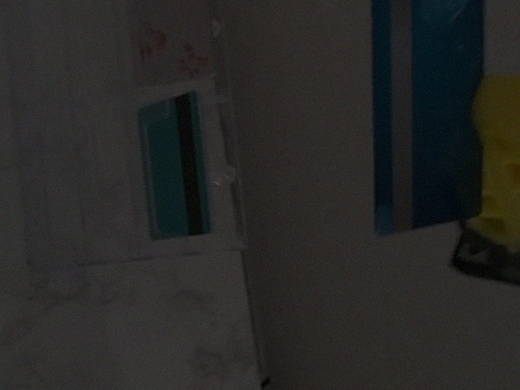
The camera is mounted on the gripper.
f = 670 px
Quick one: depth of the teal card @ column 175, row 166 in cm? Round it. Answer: about 40cm
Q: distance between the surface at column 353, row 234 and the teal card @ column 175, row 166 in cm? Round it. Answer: about 37cm
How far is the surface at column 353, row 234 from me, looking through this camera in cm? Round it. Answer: about 74cm
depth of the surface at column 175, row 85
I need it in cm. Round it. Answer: about 42cm
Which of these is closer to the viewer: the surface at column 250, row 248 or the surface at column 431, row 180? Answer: the surface at column 431, row 180
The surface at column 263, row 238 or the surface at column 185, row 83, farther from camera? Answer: the surface at column 263, row 238
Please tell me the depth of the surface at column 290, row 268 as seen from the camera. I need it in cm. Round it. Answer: about 77cm
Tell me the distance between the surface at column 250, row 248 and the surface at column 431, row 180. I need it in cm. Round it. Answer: about 58cm
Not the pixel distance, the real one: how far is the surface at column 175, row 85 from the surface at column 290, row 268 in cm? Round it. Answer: about 39cm
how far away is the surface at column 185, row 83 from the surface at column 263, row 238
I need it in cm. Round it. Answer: about 37cm
